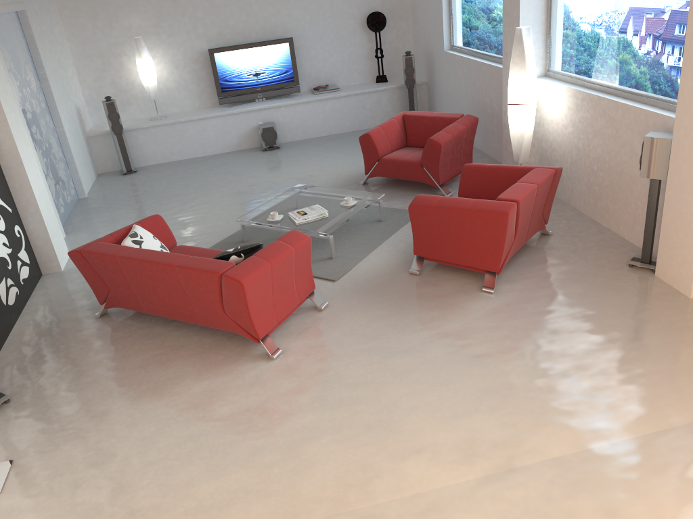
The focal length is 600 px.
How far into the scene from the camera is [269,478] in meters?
3.37

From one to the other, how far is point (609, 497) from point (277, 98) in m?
8.33

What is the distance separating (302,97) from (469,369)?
688cm

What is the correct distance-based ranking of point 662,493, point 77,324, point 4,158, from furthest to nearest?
point 4,158, point 77,324, point 662,493

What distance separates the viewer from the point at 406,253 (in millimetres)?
5713

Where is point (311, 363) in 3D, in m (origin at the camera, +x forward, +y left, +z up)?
(4.30, 0.25, -0.74)

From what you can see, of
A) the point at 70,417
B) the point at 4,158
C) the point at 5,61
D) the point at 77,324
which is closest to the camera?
the point at 70,417

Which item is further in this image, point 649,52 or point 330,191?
point 330,191

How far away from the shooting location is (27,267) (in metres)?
5.87

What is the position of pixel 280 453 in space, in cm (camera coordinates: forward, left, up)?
(353, 39, -114)

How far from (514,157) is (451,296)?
228 centimetres

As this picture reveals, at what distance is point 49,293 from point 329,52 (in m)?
6.28

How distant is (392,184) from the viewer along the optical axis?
751 cm

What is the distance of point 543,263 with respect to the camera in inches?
206

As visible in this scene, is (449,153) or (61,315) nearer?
(61,315)

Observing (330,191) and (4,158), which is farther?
(330,191)

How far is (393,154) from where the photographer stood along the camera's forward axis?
7.29 m

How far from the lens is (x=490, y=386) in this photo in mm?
3854

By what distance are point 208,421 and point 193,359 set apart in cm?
77

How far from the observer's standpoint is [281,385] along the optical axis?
411 cm

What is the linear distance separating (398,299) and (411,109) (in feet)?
18.5

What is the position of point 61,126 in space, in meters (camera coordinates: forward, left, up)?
(8.02, 3.80, 1.79)

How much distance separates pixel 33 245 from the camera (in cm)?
609
